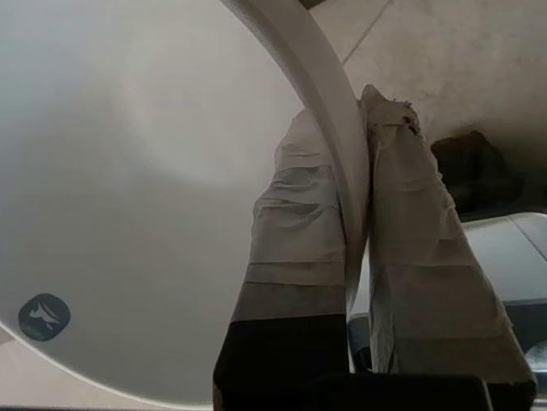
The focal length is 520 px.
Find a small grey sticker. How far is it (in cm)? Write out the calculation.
Pixel: (44, 316)
Edge pixels: (27, 301), (59, 332)
Apparent size = sqrt((59 - 27)^2 + (332 - 301)^2) = 45 px
Real size ≈ 1.1 cm
Distance from the camera = focal length * real size / apparent size = 520 * 1.1 / 45 = 12.7 cm
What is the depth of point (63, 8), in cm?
11.3
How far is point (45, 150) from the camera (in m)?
0.14
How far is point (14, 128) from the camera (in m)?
0.13
